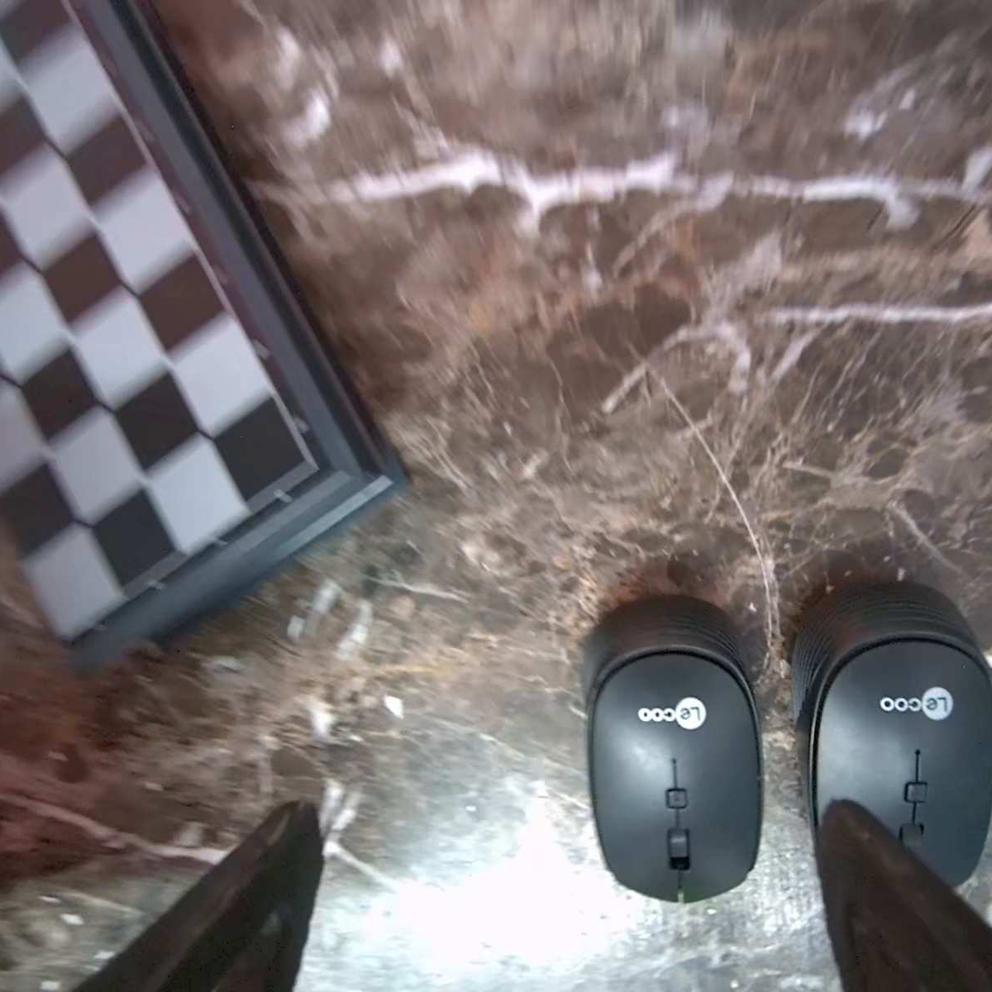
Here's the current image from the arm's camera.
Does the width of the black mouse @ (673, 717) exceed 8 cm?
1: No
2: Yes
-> 1
